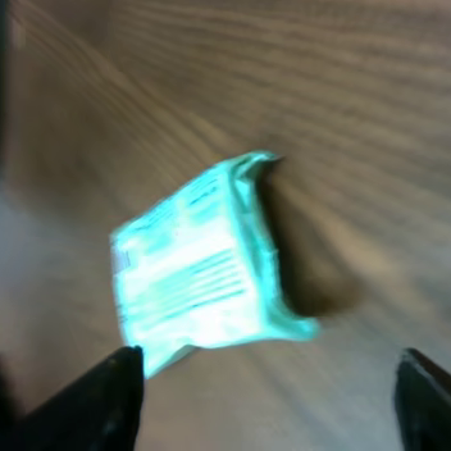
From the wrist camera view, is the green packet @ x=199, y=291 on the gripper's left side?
Yes.

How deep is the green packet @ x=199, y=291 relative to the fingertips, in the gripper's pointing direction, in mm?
Around 67 millimeters.

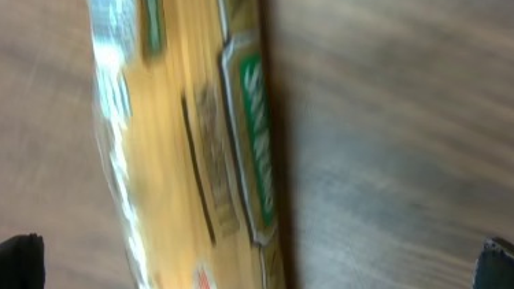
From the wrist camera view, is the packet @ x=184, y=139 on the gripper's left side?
Yes.

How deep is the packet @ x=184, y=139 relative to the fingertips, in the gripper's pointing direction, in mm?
Around 52 millimeters.

